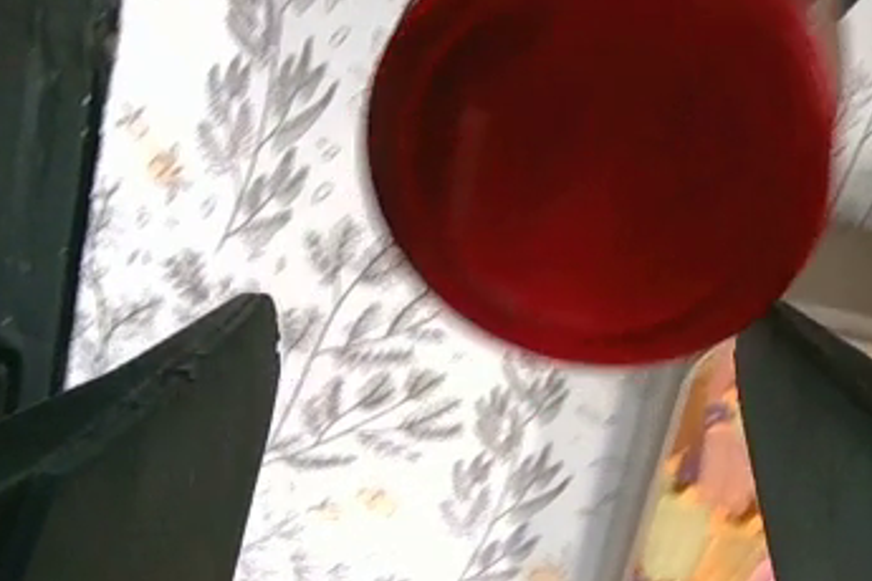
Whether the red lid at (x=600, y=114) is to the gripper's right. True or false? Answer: True.
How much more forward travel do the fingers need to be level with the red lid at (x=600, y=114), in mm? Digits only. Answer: 5
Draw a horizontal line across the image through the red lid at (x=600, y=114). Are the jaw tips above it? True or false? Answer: False.
